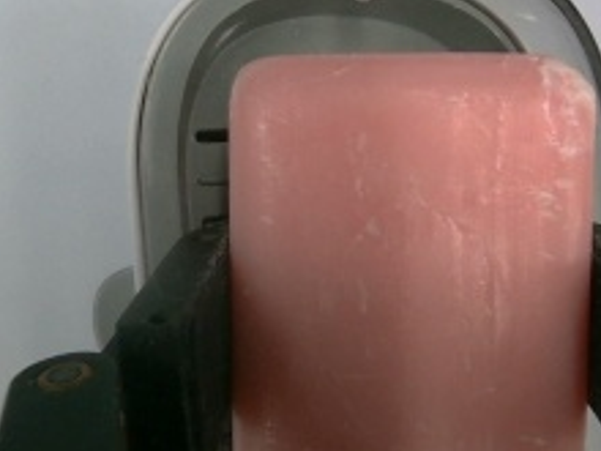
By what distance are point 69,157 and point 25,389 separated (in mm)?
104

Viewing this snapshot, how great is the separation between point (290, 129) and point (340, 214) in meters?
0.014

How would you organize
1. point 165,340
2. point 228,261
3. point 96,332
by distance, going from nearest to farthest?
point 165,340 → point 228,261 → point 96,332

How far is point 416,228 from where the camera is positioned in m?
0.080

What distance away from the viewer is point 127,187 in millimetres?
159

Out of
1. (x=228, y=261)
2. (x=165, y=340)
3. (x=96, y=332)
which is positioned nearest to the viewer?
(x=165, y=340)

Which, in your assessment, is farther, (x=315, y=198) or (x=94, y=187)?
(x=94, y=187)

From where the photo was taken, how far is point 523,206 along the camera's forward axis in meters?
0.079

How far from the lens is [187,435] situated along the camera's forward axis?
71 millimetres

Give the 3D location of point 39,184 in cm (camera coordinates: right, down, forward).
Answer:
(-6.7, -1.1, 16.0)

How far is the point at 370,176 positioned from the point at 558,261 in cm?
2.9

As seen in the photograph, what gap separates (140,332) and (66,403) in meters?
0.010

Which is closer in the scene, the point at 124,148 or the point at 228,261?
the point at 228,261

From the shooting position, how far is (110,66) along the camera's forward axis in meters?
0.160

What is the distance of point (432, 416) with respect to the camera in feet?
0.265

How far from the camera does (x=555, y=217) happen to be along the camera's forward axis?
0.079m

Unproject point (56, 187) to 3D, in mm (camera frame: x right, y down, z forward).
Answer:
(-63, -10, 160)

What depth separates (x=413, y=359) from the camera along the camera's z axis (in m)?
0.081

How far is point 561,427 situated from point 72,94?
0.457 ft

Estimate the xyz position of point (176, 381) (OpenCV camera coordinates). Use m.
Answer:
(-0.014, 0.018, 0.069)

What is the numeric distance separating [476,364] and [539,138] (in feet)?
0.106

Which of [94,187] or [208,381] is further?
[94,187]

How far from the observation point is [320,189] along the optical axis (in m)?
0.082
